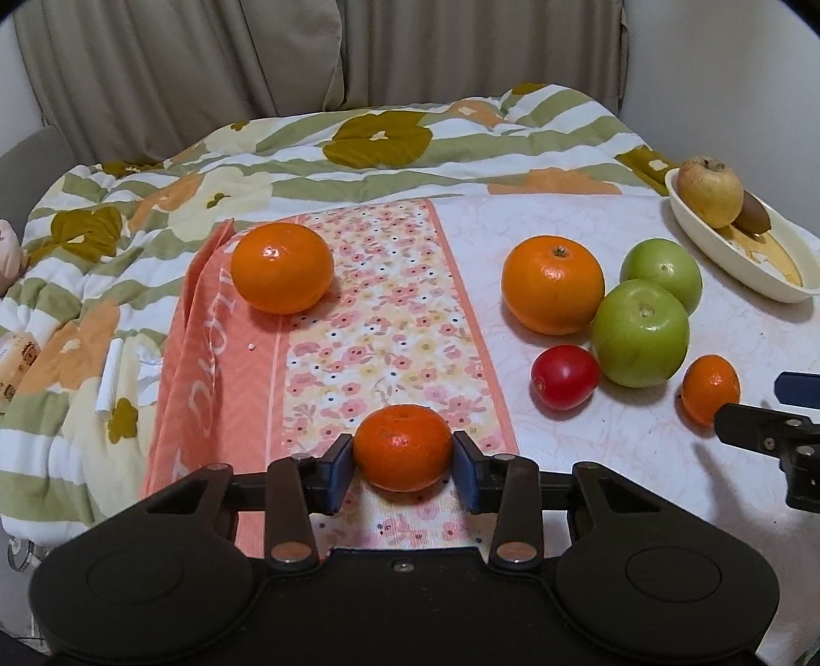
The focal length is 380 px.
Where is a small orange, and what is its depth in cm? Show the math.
Pixel: (403, 447)
Endpoints: (402, 404), (402, 493)
Span in pixels = 493 - 404 = 89 px
Actual span ≈ 3.5 cm
Depth = focal length · actual span / span in pixels = 380 · 3.5 / 89 = 14.9 cm
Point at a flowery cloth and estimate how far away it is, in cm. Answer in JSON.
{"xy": [389, 328], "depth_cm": 21.7}
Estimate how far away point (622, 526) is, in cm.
6.3
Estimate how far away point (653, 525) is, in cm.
6.1
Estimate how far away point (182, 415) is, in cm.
14.5
